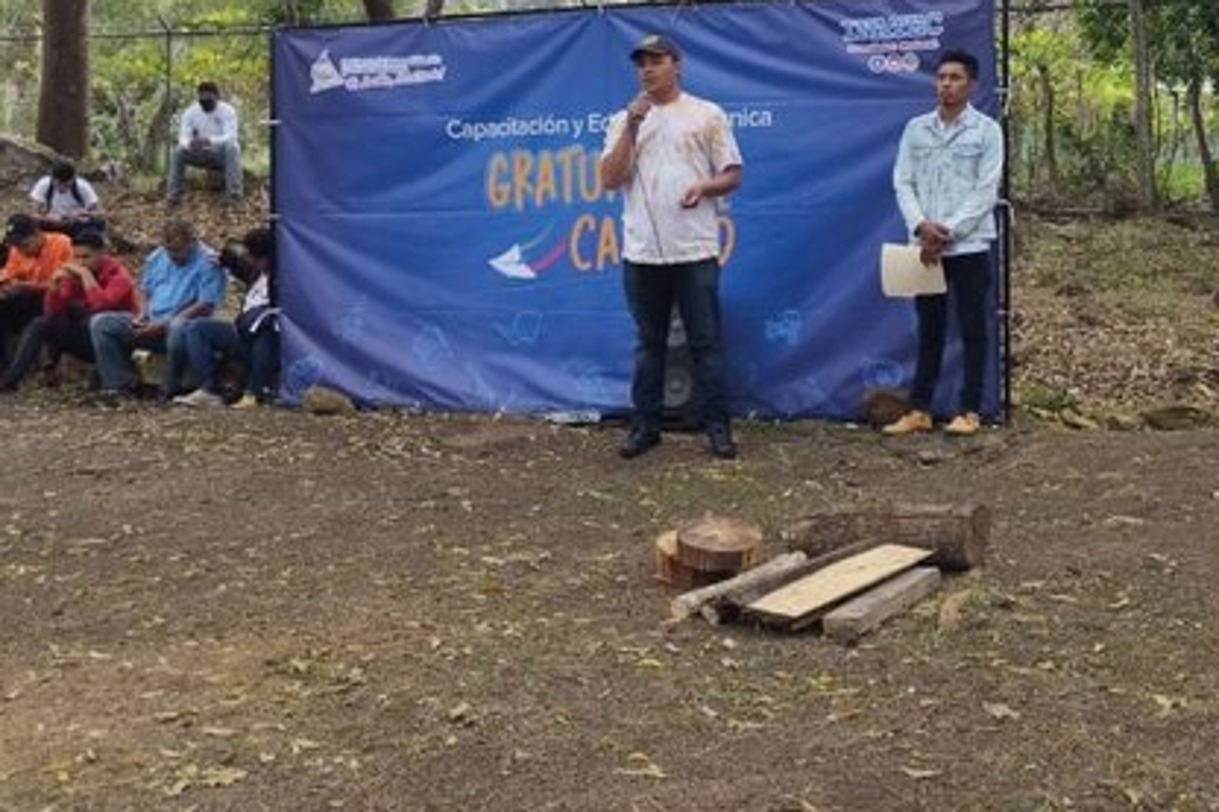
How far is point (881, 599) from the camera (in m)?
4.848
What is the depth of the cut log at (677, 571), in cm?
537.9
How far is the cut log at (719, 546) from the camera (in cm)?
530.1
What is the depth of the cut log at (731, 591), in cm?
500.4
